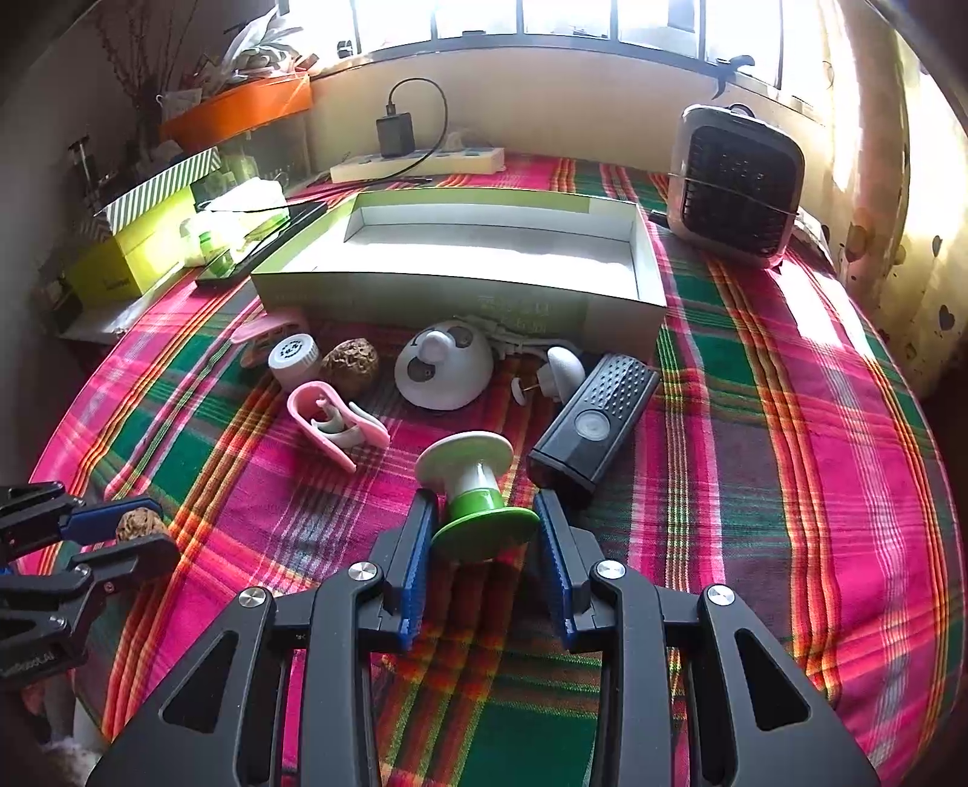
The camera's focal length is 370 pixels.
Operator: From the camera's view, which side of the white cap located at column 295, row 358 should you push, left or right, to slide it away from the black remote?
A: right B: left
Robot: A
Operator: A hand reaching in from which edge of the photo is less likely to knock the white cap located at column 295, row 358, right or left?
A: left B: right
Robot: B
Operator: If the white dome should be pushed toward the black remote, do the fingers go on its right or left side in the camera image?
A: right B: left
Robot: B
